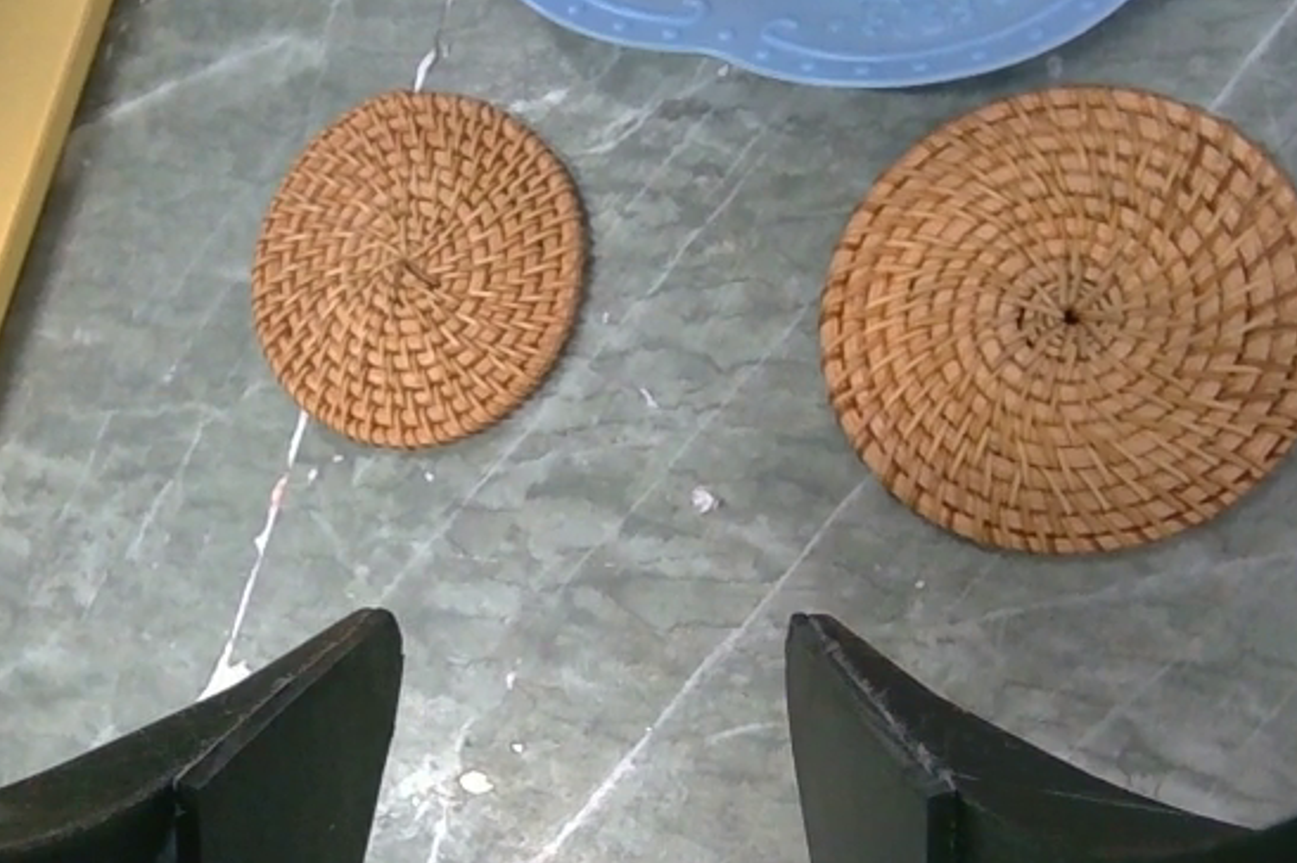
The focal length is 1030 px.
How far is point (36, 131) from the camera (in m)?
0.32
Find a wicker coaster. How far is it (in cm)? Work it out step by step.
Position in the image: (1075, 302)
Edge pixels: (1074, 88), (1074, 551)
Size in pixels = 551 - 88 = 463 px
Physical size: about 10.6 cm
Distance = focal length * physical size / size in pixels = 1030 * 10.6 / 463 = 23.6 cm
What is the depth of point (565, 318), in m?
0.26
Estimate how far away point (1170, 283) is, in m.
0.23
